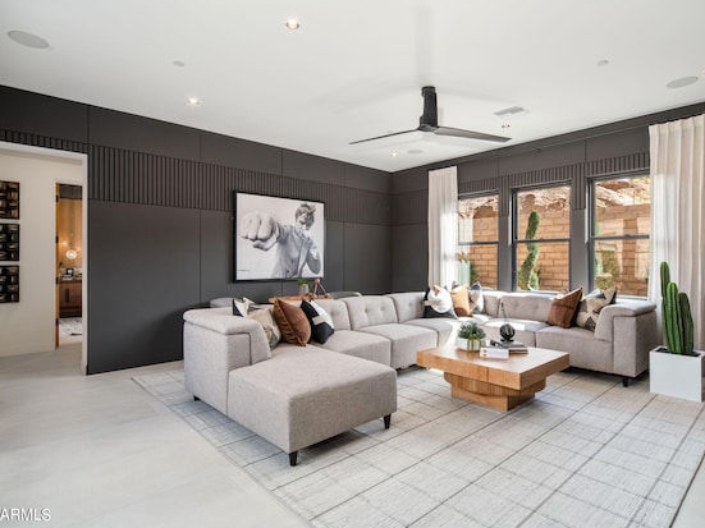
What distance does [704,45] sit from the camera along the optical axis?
3006 mm

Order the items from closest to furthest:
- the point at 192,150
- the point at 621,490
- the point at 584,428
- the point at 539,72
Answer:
the point at 621,490, the point at 584,428, the point at 539,72, the point at 192,150

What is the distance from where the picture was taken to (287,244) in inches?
235

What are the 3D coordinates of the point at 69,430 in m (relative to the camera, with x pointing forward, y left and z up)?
(2.95, 2.00, -1.18)

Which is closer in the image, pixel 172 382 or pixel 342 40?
pixel 342 40

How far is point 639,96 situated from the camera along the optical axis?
4.01m

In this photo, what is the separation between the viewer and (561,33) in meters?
2.91

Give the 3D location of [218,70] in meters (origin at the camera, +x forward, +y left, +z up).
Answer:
(3.63, 1.18, 1.70)

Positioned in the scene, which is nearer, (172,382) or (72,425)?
(72,425)

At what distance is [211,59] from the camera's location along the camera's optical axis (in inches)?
135

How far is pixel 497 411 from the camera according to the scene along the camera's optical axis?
321cm

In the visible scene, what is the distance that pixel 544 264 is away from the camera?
218 inches

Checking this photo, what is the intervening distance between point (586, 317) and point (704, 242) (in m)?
1.39

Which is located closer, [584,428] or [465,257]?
[584,428]

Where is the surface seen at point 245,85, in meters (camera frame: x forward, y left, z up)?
(3.91, 1.01, 1.70)

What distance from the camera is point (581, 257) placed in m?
5.08

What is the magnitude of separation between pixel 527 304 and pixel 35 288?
6458 mm

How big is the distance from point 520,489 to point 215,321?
226 cm

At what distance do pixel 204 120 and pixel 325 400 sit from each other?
3.88 m

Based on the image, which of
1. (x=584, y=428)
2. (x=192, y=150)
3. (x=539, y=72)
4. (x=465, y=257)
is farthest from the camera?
(x=465, y=257)

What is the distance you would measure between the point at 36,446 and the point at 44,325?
11.7ft

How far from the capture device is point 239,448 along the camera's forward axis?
265cm

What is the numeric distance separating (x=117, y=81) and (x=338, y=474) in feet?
12.7
